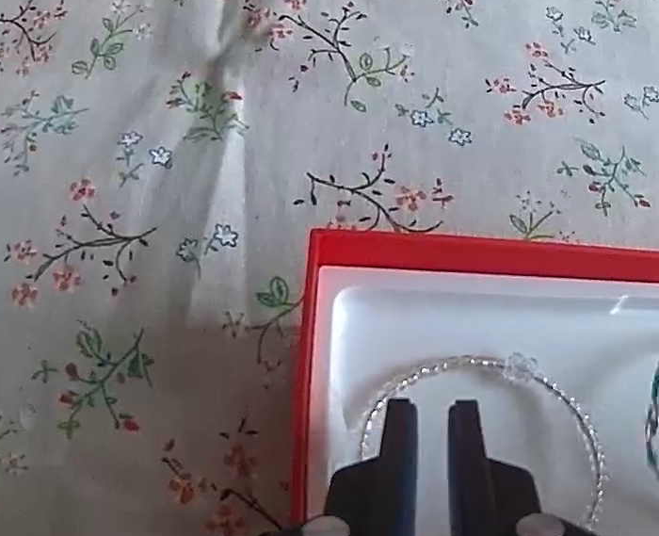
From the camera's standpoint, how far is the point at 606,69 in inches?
9.90

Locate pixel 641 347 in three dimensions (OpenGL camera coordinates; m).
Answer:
(0.091, -0.024, -0.152)

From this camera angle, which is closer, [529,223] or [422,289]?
[422,289]

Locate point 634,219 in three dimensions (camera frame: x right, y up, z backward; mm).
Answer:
(123, 20, -212)

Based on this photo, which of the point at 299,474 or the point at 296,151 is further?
the point at 296,151

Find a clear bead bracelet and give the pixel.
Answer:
(457, 362)

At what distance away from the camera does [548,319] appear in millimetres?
156

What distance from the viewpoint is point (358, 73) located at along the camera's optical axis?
0.789ft

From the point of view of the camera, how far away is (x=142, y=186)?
0.697ft

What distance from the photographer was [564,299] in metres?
0.155

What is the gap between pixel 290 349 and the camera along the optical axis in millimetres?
190

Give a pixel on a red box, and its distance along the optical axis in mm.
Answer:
(551, 251), 149 mm

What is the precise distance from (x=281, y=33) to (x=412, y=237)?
0.143 m

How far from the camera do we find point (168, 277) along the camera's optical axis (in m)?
0.195

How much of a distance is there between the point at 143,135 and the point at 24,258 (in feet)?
0.227

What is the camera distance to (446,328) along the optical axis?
15.4 cm

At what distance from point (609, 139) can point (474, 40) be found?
0.257ft

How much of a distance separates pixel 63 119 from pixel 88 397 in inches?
5.11

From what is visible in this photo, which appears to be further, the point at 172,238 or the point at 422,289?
the point at 172,238
